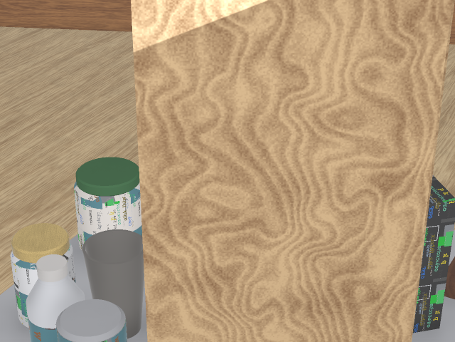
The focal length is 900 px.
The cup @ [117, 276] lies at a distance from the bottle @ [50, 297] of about 9.5 centimetres.
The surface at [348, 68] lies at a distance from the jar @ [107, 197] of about 47.8 centimetres.
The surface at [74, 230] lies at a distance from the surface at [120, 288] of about 158.0 centimetres.
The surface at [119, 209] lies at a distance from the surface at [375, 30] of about 50.9 centimetres.
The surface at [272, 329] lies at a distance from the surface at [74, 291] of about 21.0 centimetres.
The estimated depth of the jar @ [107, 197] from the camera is 111.3 centimetres.
